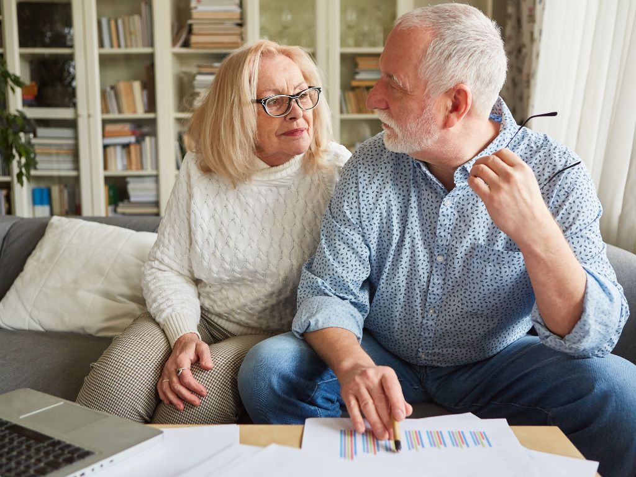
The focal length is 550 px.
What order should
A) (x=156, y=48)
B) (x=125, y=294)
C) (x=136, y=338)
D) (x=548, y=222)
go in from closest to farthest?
(x=548, y=222), (x=136, y=338), (x=125, y=294), (x=156, y=48)

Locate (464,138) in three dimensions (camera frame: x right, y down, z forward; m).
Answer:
(0.29, -0.20, 1.08)

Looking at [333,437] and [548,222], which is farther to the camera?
[548,222]

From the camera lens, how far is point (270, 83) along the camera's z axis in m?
1.32

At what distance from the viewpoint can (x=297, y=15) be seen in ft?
10.6

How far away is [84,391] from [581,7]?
209cm

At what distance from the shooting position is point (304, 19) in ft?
10.6

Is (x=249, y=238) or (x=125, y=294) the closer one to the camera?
(x=249, y=238)

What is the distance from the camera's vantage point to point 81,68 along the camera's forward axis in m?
3.22

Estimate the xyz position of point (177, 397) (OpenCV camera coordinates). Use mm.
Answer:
(-283, 320, 1105)

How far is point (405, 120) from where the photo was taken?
1.07m

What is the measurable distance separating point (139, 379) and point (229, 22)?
2.56m

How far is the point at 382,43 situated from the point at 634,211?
2093 mm

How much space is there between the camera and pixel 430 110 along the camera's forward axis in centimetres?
106

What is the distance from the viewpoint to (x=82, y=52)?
10.5 feet

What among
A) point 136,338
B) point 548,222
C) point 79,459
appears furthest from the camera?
point 136,338

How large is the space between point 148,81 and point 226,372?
8.46 feet

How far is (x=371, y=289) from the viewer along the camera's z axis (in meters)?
1.24

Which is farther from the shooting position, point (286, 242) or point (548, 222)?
point (286, 242)

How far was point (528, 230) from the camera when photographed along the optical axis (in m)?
0.89

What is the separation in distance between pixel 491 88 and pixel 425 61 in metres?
0.15

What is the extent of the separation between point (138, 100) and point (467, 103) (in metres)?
2.67

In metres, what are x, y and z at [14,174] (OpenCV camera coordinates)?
(-1.83, -0.38, 3.31)
